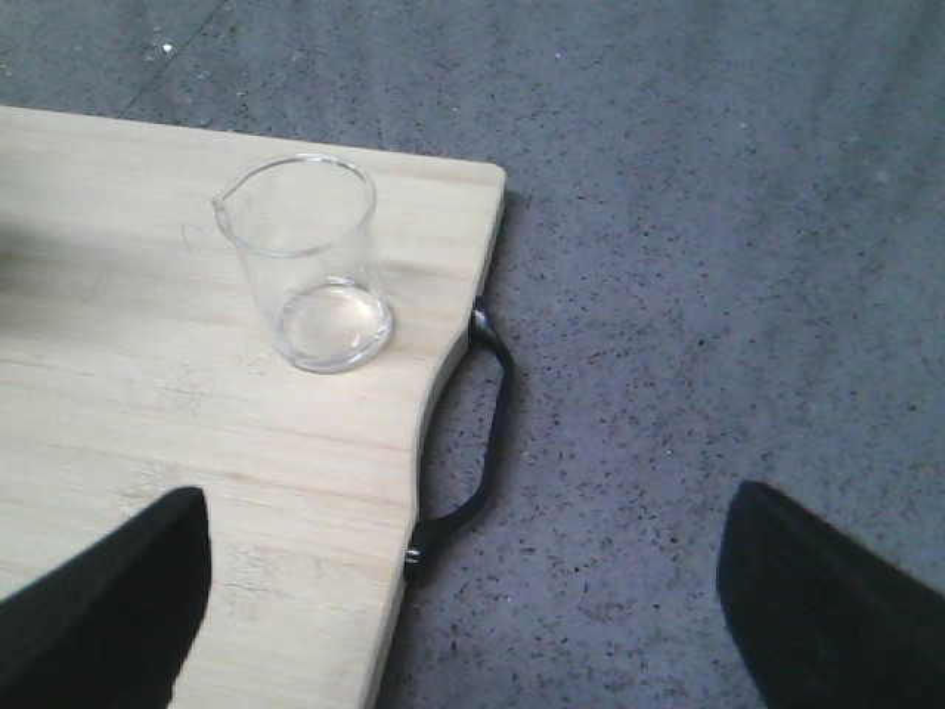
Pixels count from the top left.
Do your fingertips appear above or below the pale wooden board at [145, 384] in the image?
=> below
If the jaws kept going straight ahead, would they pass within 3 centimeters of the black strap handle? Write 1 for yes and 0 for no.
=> 0
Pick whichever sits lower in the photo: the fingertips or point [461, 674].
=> point [461, 674]
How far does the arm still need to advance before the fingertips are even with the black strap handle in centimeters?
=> about 8.7 centimeters
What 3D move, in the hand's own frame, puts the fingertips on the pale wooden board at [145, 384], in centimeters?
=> left: 11.4 centimeters / down: 3.2 centimeters / forward: 13.3 centimeters
